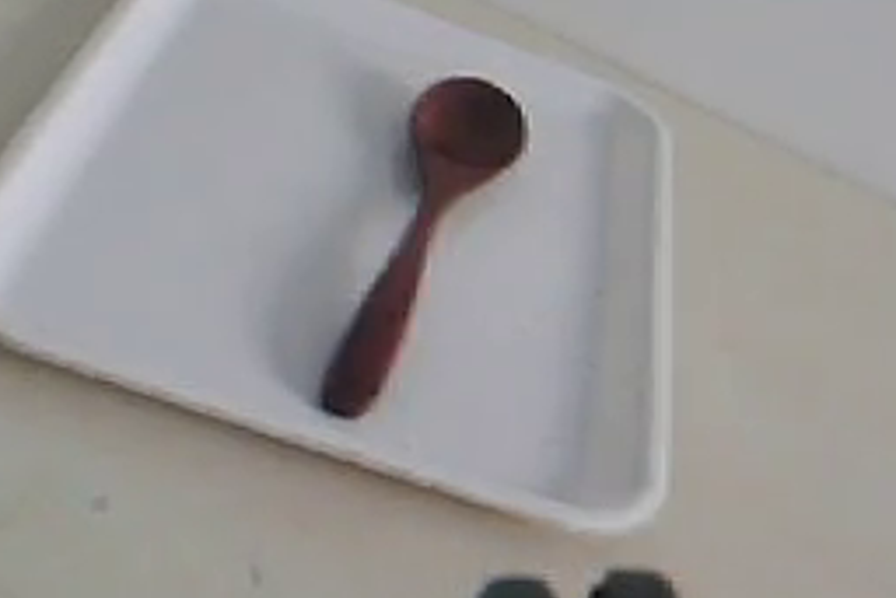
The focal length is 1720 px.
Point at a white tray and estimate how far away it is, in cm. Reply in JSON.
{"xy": [173, 239], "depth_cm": 48.1}
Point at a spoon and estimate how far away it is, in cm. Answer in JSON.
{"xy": [470, 127], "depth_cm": 57.4}
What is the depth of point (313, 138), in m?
0.558
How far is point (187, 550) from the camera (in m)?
0.389
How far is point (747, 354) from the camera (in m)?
0.554
